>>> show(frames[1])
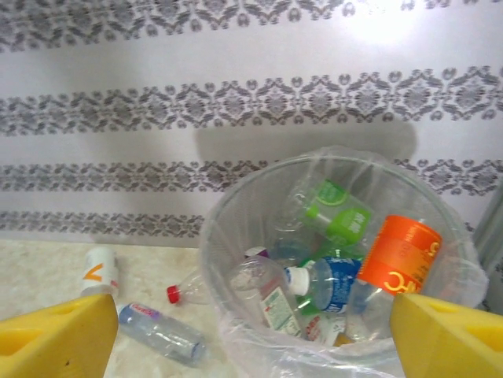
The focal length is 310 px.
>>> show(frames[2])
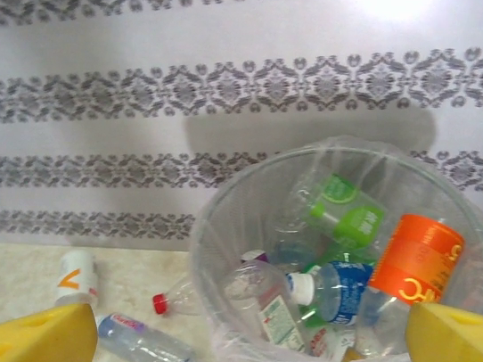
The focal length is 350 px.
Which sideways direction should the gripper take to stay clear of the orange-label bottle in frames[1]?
left

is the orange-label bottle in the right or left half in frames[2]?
right

